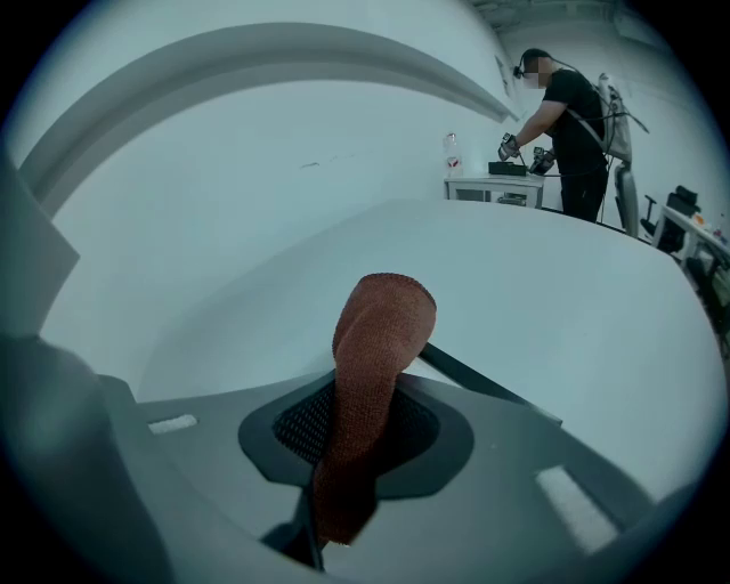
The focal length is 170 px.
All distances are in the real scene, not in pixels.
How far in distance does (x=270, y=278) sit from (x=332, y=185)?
447mm

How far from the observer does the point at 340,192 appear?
61.3 centimetres

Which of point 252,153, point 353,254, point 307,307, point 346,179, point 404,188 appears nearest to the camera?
point 307,307

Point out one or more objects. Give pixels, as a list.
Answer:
- cloth (378,343)

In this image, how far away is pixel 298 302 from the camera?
244 millimetres

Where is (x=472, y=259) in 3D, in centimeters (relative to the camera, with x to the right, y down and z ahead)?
(15.6, -4.3, 22.4)

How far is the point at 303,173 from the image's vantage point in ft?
1.685

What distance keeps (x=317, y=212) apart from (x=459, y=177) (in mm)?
904

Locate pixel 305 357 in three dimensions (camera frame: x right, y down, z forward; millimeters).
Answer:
(-61, 69, 162)

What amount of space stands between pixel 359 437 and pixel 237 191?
2.089 ft

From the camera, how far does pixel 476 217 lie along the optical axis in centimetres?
35.1

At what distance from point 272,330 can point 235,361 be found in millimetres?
62

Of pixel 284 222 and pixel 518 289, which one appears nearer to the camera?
pixel 518 289

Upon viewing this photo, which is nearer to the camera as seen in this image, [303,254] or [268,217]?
[303,254]

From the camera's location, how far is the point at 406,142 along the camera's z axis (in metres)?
0.690

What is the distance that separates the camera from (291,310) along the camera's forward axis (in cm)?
23.2

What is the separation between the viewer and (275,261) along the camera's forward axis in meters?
0.439

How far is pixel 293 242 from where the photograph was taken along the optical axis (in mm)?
574
